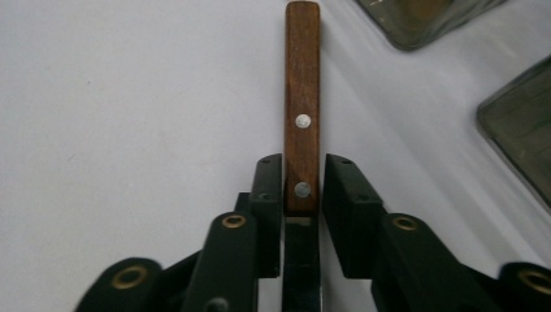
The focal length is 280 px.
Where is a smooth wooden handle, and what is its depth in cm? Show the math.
Position in the image: (308, 91)
Edges: (286, 109), (319, 109)
Size in pixels = 319 - 286 = 33 px
Actual size ≈ 1.1 cm
Depth = focal length × actual size / size in pixels = 280 × 1.1 / 33 = 9.3 cm
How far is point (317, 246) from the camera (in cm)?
8.5
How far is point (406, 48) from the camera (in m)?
0.130
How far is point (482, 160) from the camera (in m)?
0.116
